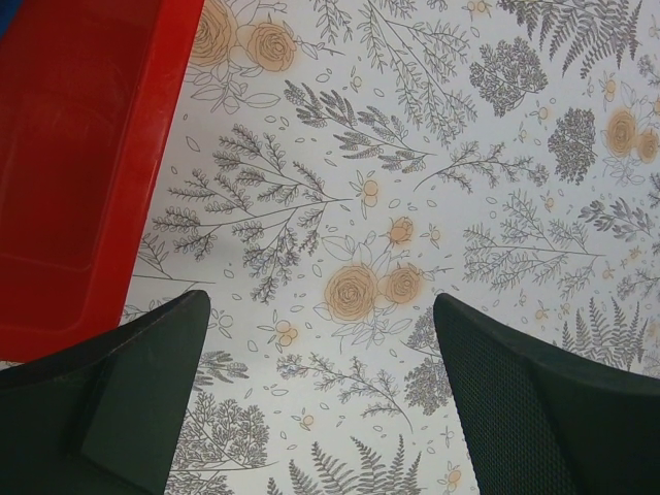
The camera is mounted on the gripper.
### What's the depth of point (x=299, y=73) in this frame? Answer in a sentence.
It's 239 millimeters away.

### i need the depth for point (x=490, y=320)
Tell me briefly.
Looks like 111 millimeters.

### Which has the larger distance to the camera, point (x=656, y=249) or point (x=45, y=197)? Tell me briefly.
point (x=656, y=249)

